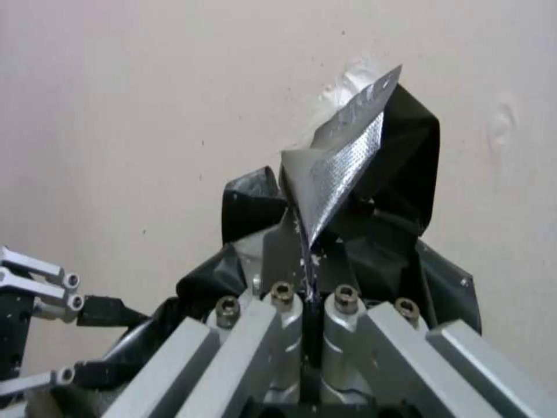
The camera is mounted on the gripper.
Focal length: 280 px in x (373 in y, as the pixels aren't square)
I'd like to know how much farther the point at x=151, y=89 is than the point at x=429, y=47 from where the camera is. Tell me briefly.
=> Just about 181 mm.
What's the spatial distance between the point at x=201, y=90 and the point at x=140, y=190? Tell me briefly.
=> It's about 181 mm.
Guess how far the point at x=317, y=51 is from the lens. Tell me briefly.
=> The camera is 330 mm from the point at x=317, y=51.
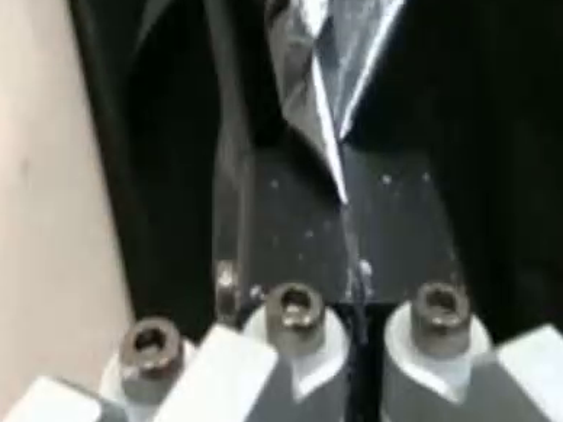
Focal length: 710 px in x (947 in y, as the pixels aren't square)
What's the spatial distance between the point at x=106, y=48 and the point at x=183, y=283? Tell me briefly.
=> It's about 104 mm.
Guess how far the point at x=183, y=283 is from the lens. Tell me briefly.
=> The camera is 384 mm from the point at x=183, y=283.
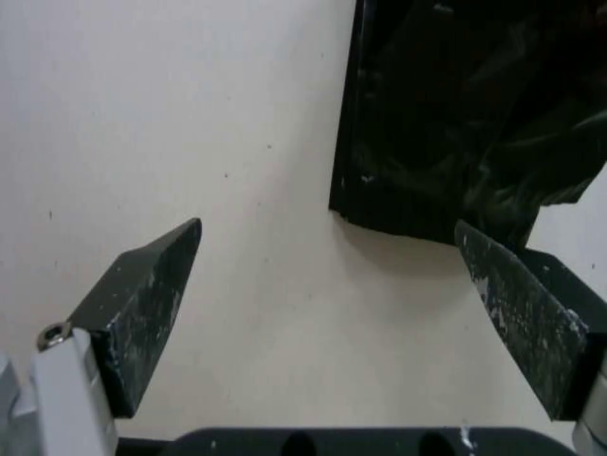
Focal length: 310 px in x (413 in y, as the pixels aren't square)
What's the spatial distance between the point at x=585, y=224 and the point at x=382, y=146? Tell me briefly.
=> It's about 379 mm.
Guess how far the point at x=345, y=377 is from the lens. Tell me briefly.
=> The camera is 570 mm from the point at x=345, y=377.
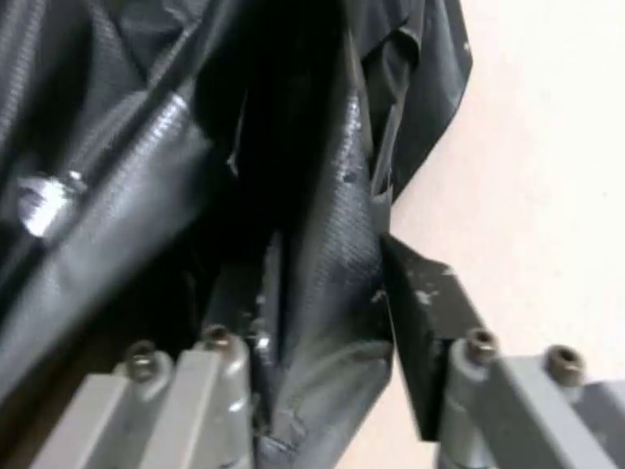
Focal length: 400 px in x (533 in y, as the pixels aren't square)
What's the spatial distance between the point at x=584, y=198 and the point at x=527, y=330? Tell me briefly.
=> It's about 81 mm.
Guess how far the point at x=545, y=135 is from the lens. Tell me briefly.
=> The camera is 261 mm from the point at x=545, y=135.
